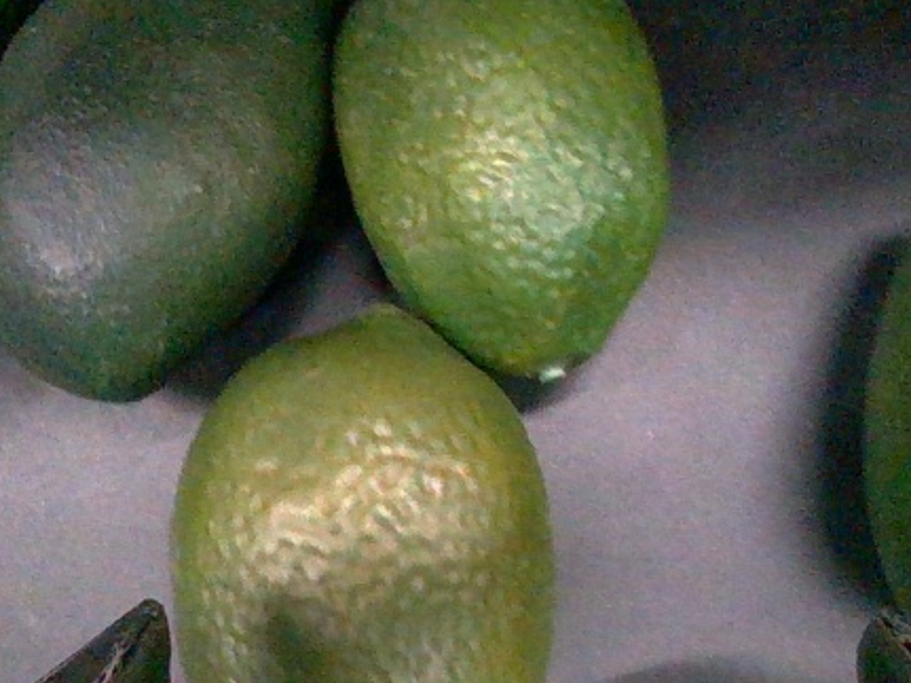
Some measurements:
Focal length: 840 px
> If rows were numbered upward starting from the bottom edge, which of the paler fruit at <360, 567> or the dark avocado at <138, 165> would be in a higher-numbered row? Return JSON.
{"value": "the dark avocado"}
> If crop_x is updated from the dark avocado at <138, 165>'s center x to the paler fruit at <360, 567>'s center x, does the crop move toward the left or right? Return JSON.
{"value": "right"}
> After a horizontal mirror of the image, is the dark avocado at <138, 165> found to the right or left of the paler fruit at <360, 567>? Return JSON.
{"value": "right"}
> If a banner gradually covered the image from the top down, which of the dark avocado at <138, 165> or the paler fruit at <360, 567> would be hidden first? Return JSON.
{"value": "the dark avocado"}
